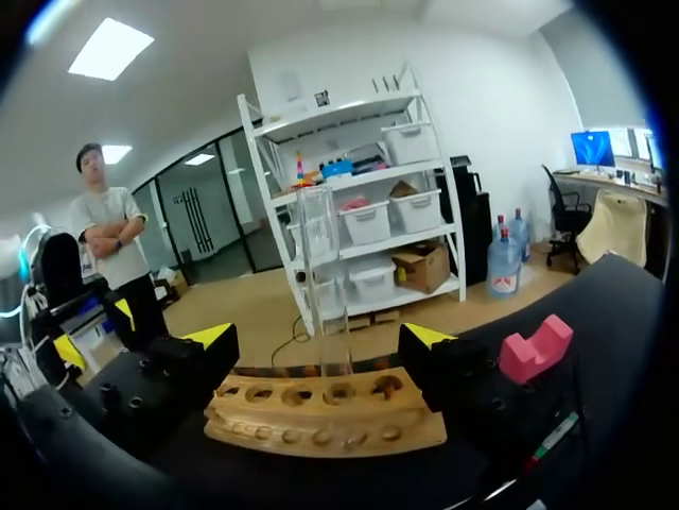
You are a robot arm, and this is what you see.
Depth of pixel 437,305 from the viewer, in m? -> 1.4
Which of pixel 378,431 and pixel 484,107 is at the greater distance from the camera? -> pixel 484,107
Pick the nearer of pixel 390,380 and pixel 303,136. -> pixel 390,380
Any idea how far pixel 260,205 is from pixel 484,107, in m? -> 3.1
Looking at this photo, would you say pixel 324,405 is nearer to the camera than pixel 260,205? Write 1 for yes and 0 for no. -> 1
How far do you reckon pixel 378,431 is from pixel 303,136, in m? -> 1.9
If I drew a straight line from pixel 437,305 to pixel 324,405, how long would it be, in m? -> 1.6
